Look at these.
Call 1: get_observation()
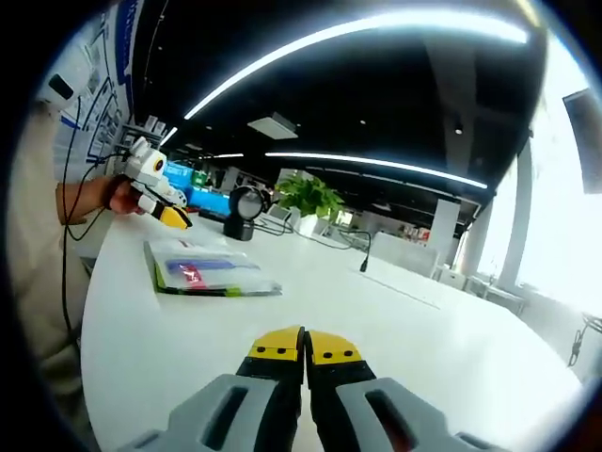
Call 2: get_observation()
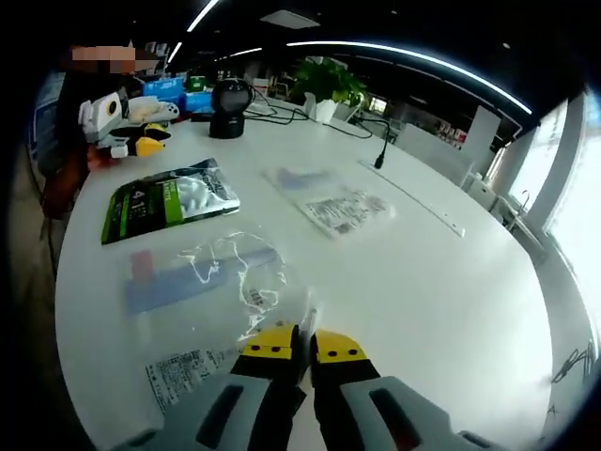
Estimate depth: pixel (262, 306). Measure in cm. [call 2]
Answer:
Roughly 13 centimetres.
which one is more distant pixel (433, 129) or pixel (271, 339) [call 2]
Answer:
Pixel (433, 129), by depth.
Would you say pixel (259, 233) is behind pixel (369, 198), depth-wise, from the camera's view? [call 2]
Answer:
no
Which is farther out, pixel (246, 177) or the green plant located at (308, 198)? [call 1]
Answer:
Pixel (246, 177) is deeper.
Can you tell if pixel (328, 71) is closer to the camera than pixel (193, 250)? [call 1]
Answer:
no
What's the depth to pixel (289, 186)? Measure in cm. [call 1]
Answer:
Estimated at 99 centimetres.
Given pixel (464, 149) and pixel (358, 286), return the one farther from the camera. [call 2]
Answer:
Pixel (464, 149), by depth.
